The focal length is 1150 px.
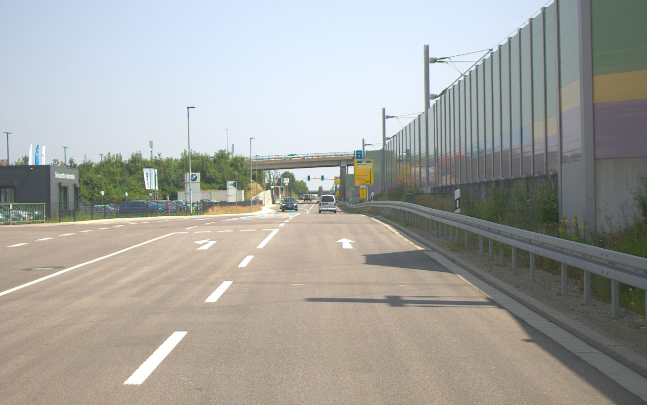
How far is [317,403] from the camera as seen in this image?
27.1ft

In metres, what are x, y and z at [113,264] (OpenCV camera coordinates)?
(-4.11, 1.29, 22.82)

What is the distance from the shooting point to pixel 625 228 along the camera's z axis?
2066cm

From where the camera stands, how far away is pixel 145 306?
14.7 meters

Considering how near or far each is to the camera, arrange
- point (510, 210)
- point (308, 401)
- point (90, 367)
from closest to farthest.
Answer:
point (308, 401) → point (90, 367) → point (510, 210)

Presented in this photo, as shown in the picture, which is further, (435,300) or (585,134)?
(585,134)

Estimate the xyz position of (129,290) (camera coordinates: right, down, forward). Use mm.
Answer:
(-2832, 1350, 17027)

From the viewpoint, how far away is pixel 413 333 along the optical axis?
12.1 m

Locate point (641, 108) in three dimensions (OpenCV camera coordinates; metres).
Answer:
(5.66, -1.57, 20.38)

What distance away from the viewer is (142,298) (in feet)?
51.6

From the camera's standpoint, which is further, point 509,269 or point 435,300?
point 509,269

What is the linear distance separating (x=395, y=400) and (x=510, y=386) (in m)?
1.17

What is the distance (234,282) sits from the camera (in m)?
17.7

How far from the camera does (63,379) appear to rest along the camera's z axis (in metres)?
9.22

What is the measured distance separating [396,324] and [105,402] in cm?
516

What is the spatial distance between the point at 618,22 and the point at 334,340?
11.6 m

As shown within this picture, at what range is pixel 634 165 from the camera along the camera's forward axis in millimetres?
20528

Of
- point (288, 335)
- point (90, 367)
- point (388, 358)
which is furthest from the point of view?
point (288, 335)

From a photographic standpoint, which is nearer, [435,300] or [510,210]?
[435,300]

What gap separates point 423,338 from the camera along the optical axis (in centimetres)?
1171

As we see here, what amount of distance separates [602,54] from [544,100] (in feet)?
43.2

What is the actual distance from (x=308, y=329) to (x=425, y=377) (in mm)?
3191

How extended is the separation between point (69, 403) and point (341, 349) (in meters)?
3.30
